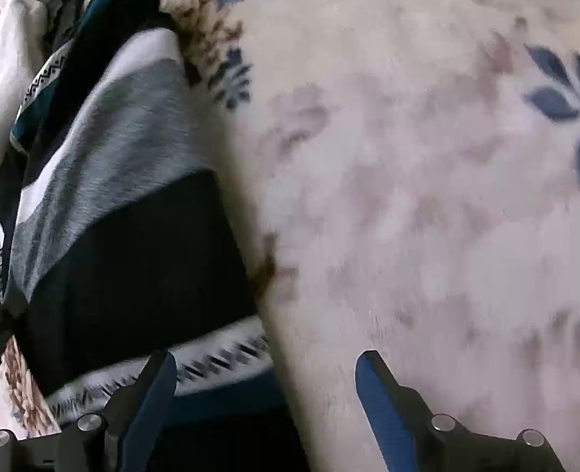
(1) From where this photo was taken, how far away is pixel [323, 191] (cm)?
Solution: Pixel [323, 191] appears at a camera distance of 16.1 cm.
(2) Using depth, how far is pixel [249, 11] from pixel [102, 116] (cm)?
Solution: Pixel [249, 11] and pixel [102, 116] are 11.5 cm apart.
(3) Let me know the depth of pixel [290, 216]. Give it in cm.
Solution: Seen from the camera, pixel [290, 216] lies at a depth of 16.8 cm.
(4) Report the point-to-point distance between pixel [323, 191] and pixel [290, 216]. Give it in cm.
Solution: The distance from pixel [323, 191] to pixel [290, 216] is 2.1 cm.
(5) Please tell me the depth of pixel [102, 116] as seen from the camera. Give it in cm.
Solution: Relative to the camera, pixel [102, 116] sits at a depth of 17.0 cm.
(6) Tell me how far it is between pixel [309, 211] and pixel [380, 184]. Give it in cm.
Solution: distance from pixel [309, 211] to pixel [380, 184] is roughly 3.7 cm
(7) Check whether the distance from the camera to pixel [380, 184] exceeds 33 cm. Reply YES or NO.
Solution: NO
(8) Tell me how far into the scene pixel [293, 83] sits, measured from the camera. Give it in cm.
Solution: The camera is separated from pixel [293, 83] by 16.9 cm.
